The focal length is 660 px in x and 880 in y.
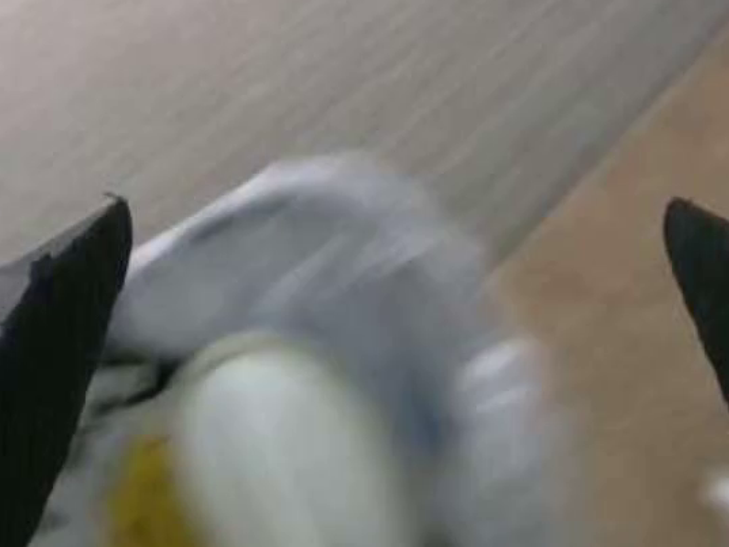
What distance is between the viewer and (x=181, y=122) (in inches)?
47.50

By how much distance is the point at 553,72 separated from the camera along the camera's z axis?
1.00 metres

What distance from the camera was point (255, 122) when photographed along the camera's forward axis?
1.13 metres

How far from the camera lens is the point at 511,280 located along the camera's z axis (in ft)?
2.51

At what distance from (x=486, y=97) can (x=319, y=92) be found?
0.30 metres

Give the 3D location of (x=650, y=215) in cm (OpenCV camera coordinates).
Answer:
(33.4, -5.2, 76.9)

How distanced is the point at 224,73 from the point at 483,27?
1.668 feet

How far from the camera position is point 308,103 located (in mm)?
1128

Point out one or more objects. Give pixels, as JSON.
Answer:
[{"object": "blurred bin", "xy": [333, 391]}]

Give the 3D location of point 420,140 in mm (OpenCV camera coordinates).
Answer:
(82, -151, 978)

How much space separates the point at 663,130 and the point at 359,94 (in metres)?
0.48

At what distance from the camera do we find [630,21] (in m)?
1.03

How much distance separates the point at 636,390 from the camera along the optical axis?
638 millimetres

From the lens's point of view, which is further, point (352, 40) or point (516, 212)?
point (352, 40)

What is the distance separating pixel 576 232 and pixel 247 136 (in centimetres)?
57.8

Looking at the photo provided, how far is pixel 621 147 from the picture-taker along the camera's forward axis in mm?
852

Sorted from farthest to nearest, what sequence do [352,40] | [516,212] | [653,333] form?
1. [352,40]
2. [516,212]
3. [653,333]
